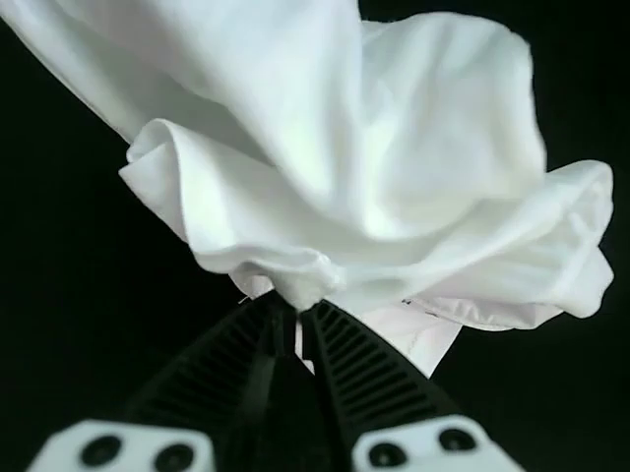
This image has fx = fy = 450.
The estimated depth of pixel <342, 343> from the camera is 108 millimetres.
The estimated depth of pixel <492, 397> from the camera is 213 millimetres.
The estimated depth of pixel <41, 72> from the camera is 190 millimetres.
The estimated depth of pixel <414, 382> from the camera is 93 millimetres.
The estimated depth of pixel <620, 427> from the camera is 216 millimetres.
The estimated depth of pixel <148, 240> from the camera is 203 millimetres.
